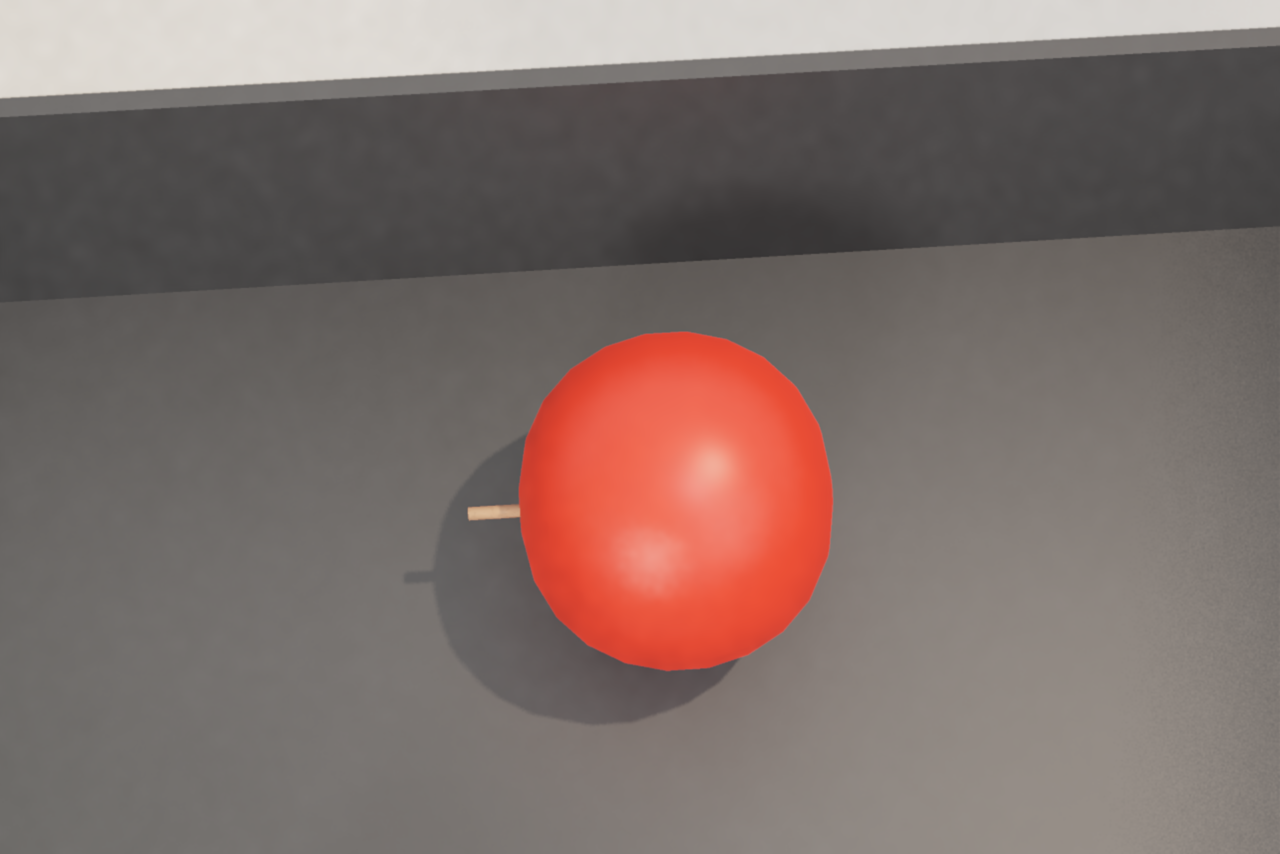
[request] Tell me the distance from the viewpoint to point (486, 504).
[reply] In camera coordinates, point (486, 504) has a depth of 14.9 inches.
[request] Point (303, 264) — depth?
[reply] From where the picture was taken, point (303, 264) is about 15.4 inches away.
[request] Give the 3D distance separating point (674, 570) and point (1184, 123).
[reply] The 3D distance between point (674, 570) and point (1184, 123) comes to 5.8 inches.
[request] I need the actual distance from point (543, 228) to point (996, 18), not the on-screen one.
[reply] Taking depth into account, point (543, 228) and point (996, 18) are 49.6 inches apart.
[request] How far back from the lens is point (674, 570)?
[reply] The range from the camera to point (674, 570) is 12.3 inches.
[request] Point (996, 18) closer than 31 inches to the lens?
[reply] nope
